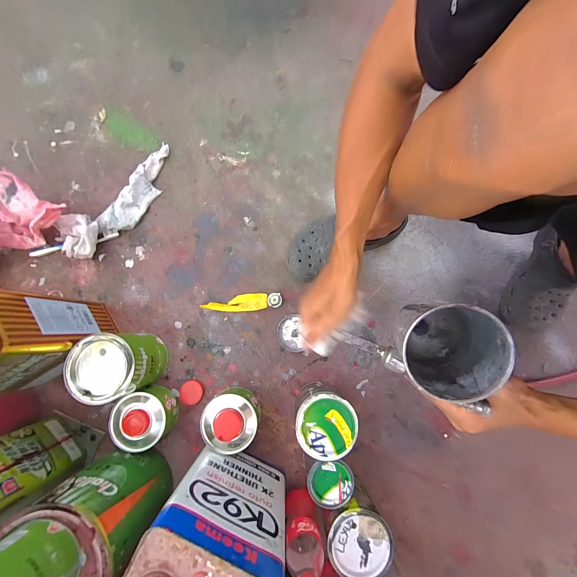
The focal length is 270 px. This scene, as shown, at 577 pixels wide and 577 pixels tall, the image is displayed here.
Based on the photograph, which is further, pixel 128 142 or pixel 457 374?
pixel 128 142

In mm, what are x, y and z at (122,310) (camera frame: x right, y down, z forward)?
(-358, 49, 576)

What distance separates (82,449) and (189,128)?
2.392 ft

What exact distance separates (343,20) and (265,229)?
0.592 meters

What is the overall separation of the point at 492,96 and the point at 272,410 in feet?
1.826

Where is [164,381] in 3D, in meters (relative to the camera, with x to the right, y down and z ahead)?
(-0.258, 0.195, 0.558)

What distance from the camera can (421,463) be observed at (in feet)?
1.775

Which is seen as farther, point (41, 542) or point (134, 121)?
point (134, 121)

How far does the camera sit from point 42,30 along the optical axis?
0.690 meters

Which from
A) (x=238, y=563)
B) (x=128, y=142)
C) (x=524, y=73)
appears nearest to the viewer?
(x=524, y=73)

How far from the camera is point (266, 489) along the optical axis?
437mm

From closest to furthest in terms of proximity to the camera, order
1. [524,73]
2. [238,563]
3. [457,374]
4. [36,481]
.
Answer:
1. [524,73]
2. [457,374]
3. [238,563]
4. [36,481]

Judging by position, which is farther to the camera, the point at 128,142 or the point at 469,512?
the point at 128,142

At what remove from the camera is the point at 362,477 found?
53.7 centimetres

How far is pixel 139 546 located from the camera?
0.954 feet

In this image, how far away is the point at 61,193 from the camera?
0.622 m

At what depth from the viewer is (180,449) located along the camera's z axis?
0.535m

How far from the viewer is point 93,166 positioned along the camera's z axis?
24.84 inches

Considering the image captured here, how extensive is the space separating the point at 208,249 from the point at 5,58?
2.442ft

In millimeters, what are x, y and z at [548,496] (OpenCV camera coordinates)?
(529, 422, 538)

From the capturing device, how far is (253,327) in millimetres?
569

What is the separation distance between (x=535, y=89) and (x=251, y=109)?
2.131 ft

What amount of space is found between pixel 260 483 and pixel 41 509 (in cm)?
29.3
